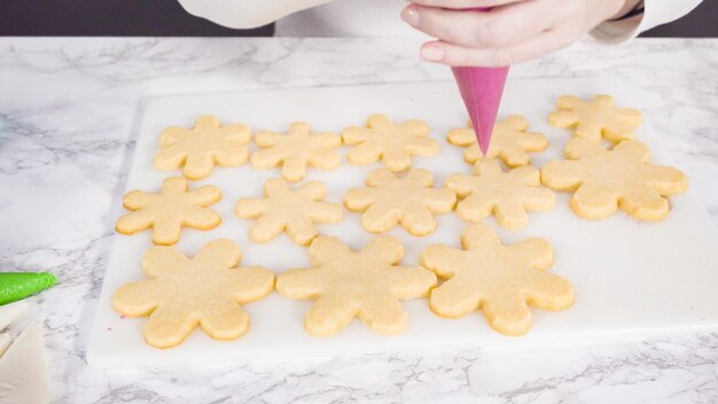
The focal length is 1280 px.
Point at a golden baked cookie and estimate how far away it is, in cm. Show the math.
Position in the image: (193, 293)
Edges: (114, 307), (273, 279)
Size in pixels = √((273 - 114)² + (307 - 279)²) = 161 px
True size ≈ 9.3 cm
Distance from the camera = focal length · true size / size in pixels = 1280 · 9.3 / 161 = 73.9 cm
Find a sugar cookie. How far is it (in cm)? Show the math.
Position in the image: (356, 286)
Edges: (276, 288), (435, 284)
Size in pixels = √((435 - 276)² + (288 - 284)²) = 159 px
True size ≈ 9.1 cm
Distance from the camera = focal length · true size / size in pixels = 1280 · 9.1 / 159 = 73.3 cm
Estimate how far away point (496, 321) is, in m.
0.717
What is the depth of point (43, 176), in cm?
84.3
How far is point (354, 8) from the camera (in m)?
0.983
